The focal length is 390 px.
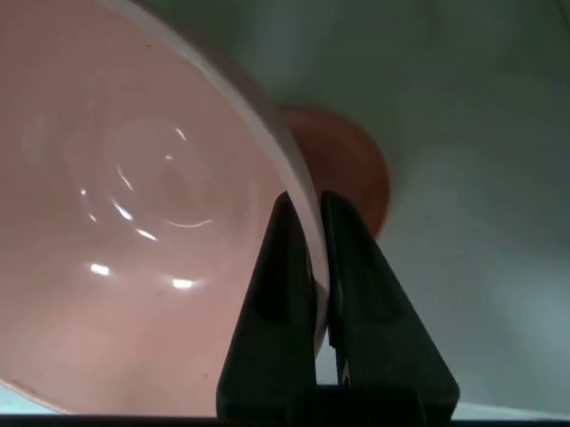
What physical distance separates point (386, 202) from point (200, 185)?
14.5 cm

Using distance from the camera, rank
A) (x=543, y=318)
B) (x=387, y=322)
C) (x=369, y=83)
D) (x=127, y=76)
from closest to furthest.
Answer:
(x=387, y=322), (x=127, y=76), (x=543, y=318), (x=369, y=83)

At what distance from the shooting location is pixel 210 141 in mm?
131

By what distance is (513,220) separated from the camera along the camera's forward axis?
0.23 m

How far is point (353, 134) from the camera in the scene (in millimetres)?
282

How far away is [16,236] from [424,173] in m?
0.23

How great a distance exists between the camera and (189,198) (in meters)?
0.15

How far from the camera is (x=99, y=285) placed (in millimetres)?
163

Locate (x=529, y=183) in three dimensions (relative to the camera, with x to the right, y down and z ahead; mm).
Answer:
(149, -19, 235)

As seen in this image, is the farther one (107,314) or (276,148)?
(107,314)

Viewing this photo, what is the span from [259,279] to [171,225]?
0.272 feet

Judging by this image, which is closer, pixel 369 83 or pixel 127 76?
pixel 127 76

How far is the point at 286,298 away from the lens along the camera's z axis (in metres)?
0.08

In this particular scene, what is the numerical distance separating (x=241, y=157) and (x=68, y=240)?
0.09 metres

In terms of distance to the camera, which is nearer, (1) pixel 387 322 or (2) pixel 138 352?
(1) pixel 387 322

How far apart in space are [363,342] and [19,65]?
13.3 cm

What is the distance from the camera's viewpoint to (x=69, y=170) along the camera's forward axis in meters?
0.15

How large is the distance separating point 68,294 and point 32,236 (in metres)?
0.03

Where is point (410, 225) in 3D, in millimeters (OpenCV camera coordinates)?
(78, 8, 240)

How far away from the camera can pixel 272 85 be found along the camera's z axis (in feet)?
1.16

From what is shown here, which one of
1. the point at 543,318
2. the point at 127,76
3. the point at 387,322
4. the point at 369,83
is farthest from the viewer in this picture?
the point at 369,83

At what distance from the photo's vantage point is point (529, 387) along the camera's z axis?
17.9 cm

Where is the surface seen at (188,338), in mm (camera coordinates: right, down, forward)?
(-38, 49, 151)
